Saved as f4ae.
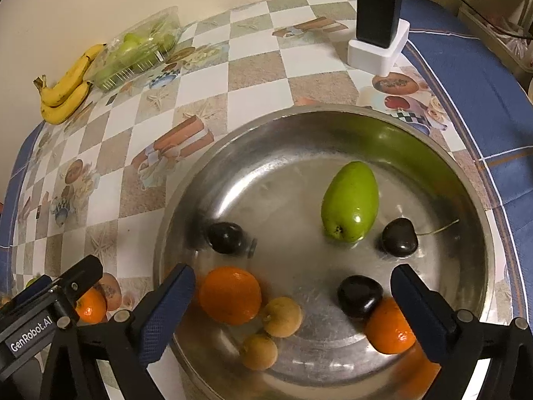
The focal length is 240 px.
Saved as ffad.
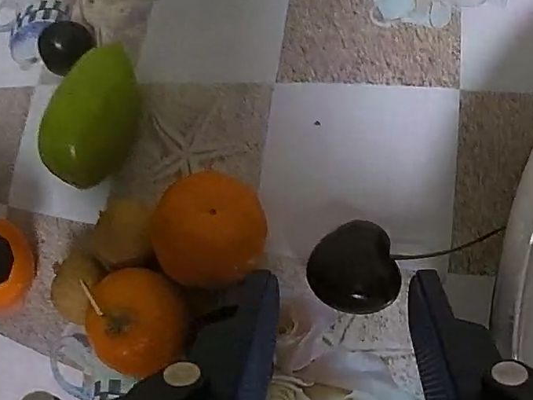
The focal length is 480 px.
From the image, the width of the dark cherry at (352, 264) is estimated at three centimetres.
